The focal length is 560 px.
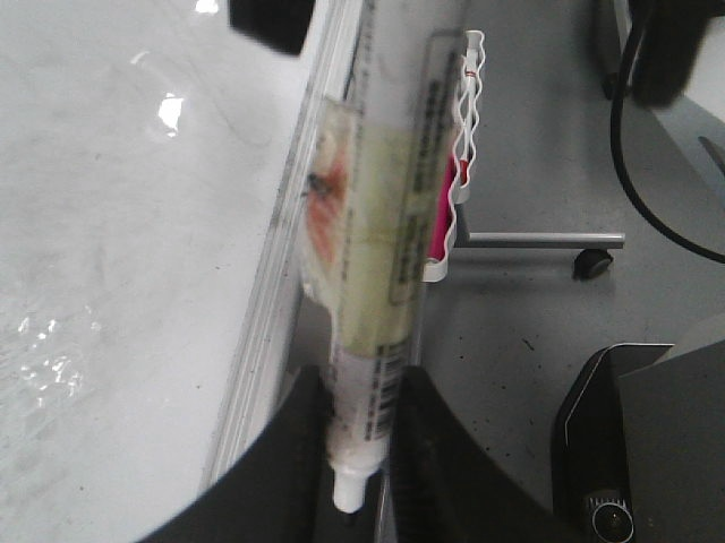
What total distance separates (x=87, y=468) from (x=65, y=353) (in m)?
0.036

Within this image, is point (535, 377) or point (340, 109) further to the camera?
point (535, 377)

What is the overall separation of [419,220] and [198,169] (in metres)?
0.159

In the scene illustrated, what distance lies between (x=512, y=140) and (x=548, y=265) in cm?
30.3

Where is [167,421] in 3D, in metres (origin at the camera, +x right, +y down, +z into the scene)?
(-0.066, 0.058, 0.191)

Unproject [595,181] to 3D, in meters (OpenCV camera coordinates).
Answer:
(0.484, -0.141, 1.173)

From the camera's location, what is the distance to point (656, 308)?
41.29 inches

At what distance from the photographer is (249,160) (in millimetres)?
241

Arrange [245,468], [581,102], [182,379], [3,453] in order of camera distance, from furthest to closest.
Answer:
1. [581,102]
2. [182,379]
3. [3,453]
4. [245,468]

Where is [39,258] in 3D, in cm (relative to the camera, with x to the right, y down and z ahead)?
(-10.6, 0.3, 18.4)

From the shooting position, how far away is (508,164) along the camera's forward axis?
121.2 centimetres

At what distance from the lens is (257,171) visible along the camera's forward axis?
24.1 cm

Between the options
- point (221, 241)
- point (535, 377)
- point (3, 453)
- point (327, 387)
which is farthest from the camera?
point (535, 377)

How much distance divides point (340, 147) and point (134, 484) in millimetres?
144

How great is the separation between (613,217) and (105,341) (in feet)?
3.671

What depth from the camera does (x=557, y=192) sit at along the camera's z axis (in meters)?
1.170

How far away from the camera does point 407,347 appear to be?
4.06 inches

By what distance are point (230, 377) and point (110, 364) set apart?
4.1 centimetres

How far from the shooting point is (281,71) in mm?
266

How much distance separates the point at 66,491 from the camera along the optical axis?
169 millimetres

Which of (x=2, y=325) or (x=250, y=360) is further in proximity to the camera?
(x=250, y=360)

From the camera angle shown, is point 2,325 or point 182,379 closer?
point 2,325

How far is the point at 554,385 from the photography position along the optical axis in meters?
1.026
